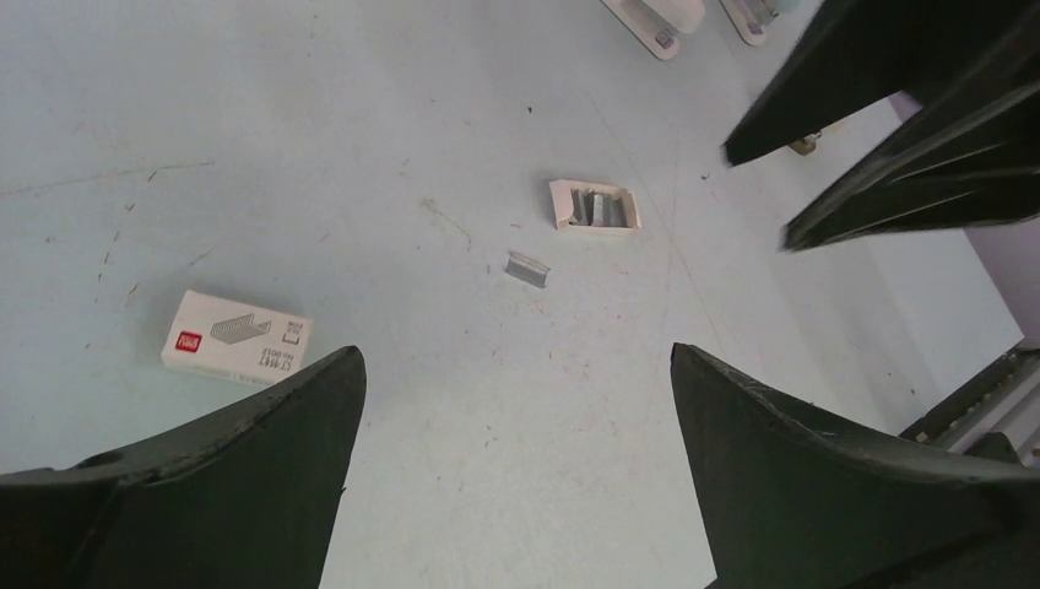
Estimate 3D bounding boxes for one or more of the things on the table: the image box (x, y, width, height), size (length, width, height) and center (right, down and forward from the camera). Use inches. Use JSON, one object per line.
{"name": "small open cardboard box", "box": [549, 179, 92, 55], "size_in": [2.5, 1.6, 0.7], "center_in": [1.9, -2.2, 13.9]}

